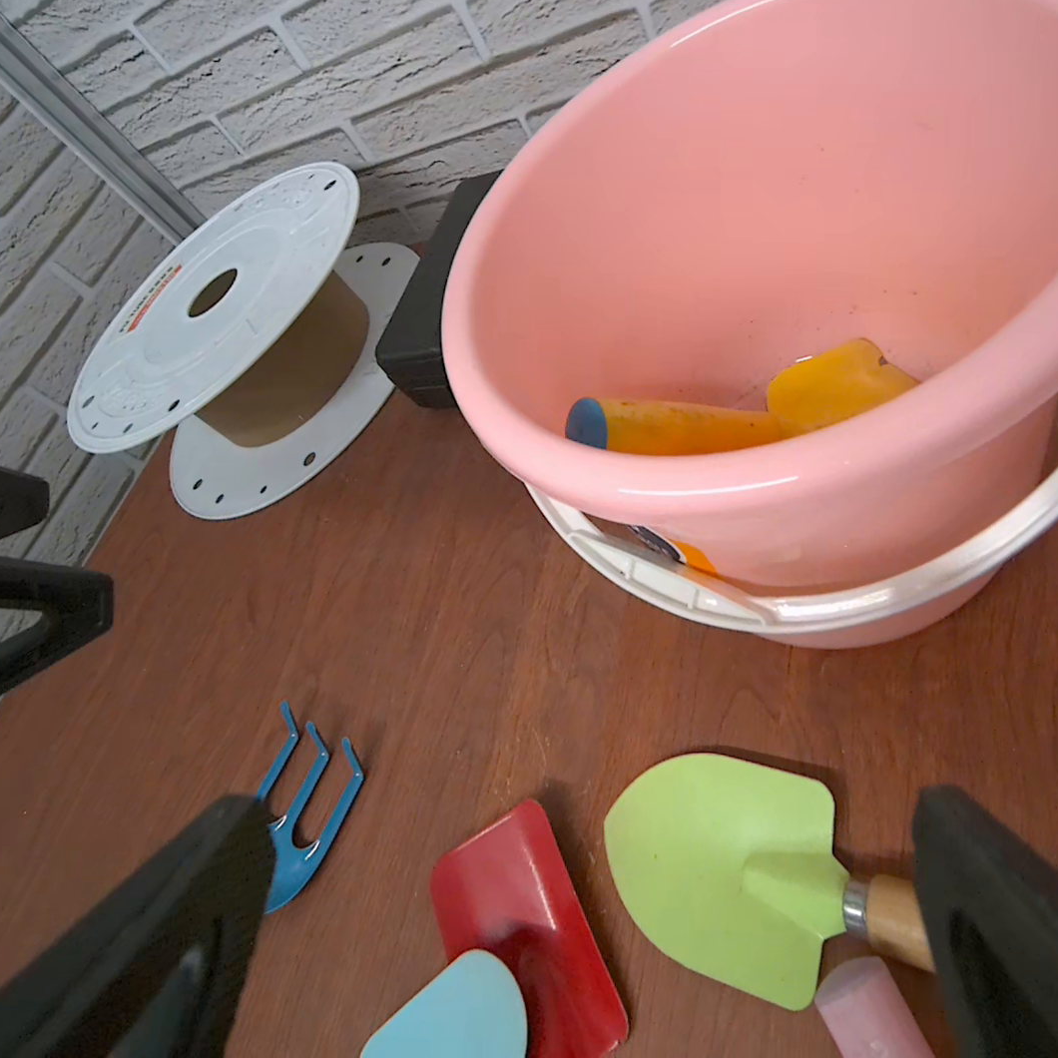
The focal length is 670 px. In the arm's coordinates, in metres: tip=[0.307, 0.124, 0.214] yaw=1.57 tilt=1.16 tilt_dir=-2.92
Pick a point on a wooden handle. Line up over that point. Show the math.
Wooden handle: pixel (894, 918)
Where the gripper would land: (850, 931)
Offset right in the picture ~ 0.016 m
Offset up in the picture ~ 0.003 m
Picture right, in the arm's axes = (cos(yaw), sin(yaw)) = (cos(1.57), sin(1.57)) = (0.001, 1.000)
Picture up, in the arm's axes = (-sin(yaw), cos(yaw)) = (-1.000, 0.001)
Move = offset right * picture right + offset up * picture up = 0.016 * (0.001, 1.000) + 0.003 * (-1.000, 0.001) = (-0.003, 0.016) m
Goal = tip + move = (0.307, 0.124) + (-0.003, 0.016) = (0.304, 0.140) m
Distance to move = sqrt((-0.003)**2 + 0.016**2) = 0.016 m
Lined up to begin with (within 0.02 m)? 0.016 < 0.02, so yes
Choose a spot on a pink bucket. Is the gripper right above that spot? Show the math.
Pink bucket: pixel (894, 153)
Where the gripper would land: (850, 931)
Offset right in the picture ~ 0.085 m
Offset up in the picture ~ 0.227 m
Picture right, in the arm's axes = (cos(yaw), sin(yaw)) = (cos(1.57), sin(1.57)) = (0.001, 1.000)
Picture up, in the arm's axes = (-sin(yaw), cos(yaw)) = (-1.000, 0.001)
Move = offset right * picture right + offset up * picture up = 0.085 * (0.001, 1.000) + 0.227 * (-1.000, 0.001) = (-0.227, 0.085) m
Goal = tip + move = (0.307, 0.124) + (-0.227, 0.085) = (0.080, 0.209) m
Distance to move = sqrt((-0.227)**2 + 0.085**2) = 0.242 m
Lined up (within 0.02 m)? 0.242 >= 0.02, so no
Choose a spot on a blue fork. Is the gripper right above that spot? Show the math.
Blue fork: pixel (295, 868)
Where the gripper would land: (850, 931)
Offset right in the picture ~ -0.288 m
Offset up in the picture ~ 0.033 m
Picture right, in the arm's axes = (cos(yaw), sin(yaw)) = (cos(1.57), sin(1.57)) = (0.001, 1.000)
Picture up, in the arm's axes = (-sin(yaw), cos(yaw)) = (-1.000, 0.001)
Move = offset right * picture right + offset up * picture up = -0.288 * (0.001, 1.000) + 0.033 * (-1.000, 0.001) = (-0.033, -0.288) m
Goal = tip + move = (0.307, 0.124) + (-0.033, -0.288) = (0.274, -0.164) m
Distance to move = sqrt((-0.033)**2 + (-0.288)**2) = 0.290 m
Lined up (within 0.02 m)? 0.290 >= 0.02, so no
